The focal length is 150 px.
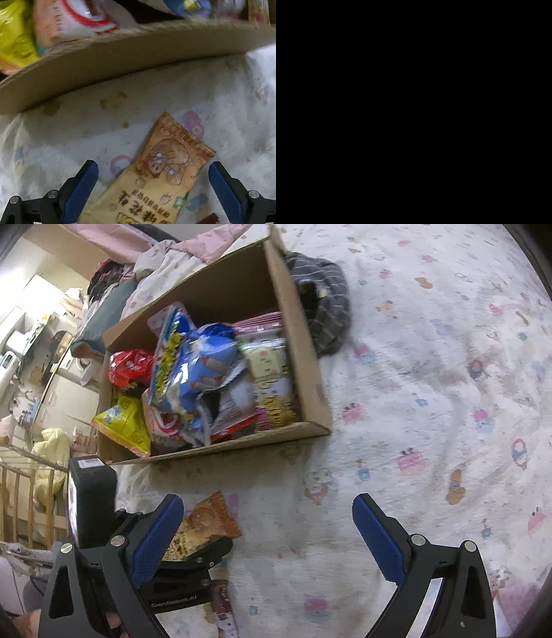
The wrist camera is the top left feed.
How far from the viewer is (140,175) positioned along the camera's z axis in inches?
4.14

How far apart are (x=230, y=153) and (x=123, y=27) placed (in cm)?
13.9

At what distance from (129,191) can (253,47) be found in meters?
0.163

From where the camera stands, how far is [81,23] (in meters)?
0.088

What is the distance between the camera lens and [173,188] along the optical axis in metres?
0.099

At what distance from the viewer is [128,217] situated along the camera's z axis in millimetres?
91

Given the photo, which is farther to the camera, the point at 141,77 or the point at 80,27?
the point at 141,77

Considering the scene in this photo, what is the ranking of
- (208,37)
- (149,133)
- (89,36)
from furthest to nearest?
(149,133) > (89,36) > (208,37)

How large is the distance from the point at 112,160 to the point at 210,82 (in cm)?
11.2

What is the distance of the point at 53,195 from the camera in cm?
6.6

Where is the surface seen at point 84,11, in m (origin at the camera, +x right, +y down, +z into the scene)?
(-0.039, -0.071, 0.086)

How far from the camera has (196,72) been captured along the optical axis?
13.2 cm

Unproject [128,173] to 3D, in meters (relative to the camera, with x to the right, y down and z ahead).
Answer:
(-0.008, 0.045, 0.107)

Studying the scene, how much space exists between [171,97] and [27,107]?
0.137m

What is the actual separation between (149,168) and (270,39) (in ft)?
0.464

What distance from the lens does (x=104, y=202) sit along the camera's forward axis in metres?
0.098

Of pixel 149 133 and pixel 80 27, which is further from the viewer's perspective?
pixel 149 133

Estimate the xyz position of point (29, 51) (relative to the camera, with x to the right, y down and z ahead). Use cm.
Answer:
(-7.4, -4.2, 7.8)

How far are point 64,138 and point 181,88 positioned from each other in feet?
0.368

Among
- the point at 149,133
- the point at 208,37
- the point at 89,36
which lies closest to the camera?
the point at 208,37

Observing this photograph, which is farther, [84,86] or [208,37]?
[84,86]

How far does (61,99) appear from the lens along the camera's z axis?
131 millimetres

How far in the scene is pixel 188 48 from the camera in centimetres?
8.8
